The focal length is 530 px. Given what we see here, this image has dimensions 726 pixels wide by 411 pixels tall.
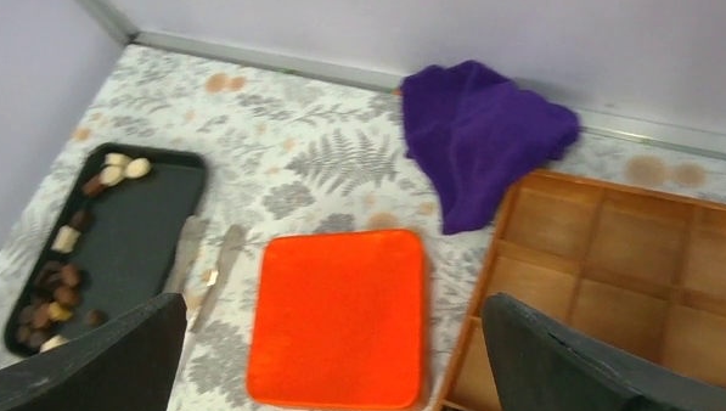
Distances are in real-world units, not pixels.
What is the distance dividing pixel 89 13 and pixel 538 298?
0.865 meters

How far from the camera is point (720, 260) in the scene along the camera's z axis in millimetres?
511

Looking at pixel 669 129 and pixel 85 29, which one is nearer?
pixel 669 129

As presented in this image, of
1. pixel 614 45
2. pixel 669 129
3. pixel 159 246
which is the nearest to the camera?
pixel 614 45

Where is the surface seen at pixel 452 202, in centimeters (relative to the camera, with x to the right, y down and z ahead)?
(10.3, -0.3, 61.5)

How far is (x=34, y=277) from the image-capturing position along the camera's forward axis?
0.741 metres

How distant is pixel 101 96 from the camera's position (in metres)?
0.905

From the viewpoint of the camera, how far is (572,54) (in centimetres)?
57.1

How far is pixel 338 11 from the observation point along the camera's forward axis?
67.0 centimetres

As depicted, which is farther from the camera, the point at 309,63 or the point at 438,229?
the point at 309,63

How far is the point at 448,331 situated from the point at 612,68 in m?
0.324

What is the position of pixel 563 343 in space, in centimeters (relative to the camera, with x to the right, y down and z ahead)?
(3.8, 2.7, 10.1)

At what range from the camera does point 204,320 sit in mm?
654

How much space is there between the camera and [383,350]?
0.510 meters

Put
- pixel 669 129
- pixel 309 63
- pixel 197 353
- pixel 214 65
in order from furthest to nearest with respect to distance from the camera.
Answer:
pixel 214 65 > pixel 309 63 > pixel 197 353 > pixel 669 129

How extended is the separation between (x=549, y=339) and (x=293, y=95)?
70.7cm

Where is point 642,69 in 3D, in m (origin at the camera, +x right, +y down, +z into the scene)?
(0.282, -0.136, 0.552)

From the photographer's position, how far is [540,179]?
56.9 centimetres

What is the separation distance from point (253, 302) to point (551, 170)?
386 mm

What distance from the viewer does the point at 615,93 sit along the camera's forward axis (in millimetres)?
596

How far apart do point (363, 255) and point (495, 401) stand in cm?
19.7

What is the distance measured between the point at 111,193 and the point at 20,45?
285 millimetres

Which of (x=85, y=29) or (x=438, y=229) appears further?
(x=85, y=29)
